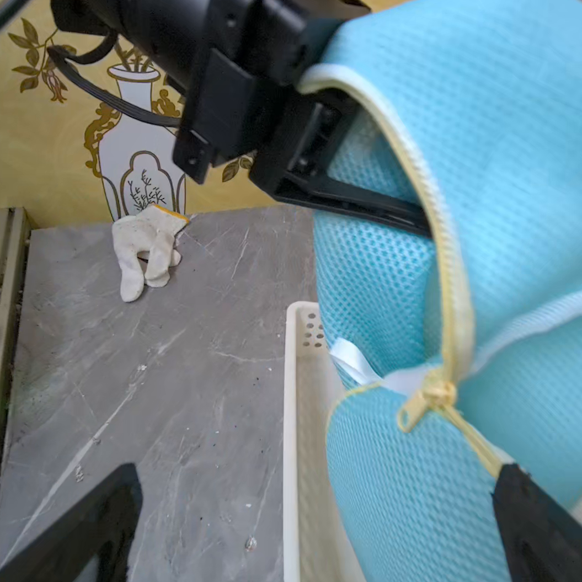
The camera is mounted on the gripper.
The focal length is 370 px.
Prompt: How should I move — left/right, up/down — so the gripper aims at the white perforated basket @ <320, 567>?
(A) right 1 cm, up 27 cm (B) right 1 cm, down 27 cm
Response: (B)

Prompt: What's the approach distance from the fingertips to the white perforated basket @ <320, 567>?
(A) 12 cm (B) 8 cm (C) 5 cm
Response: (A)

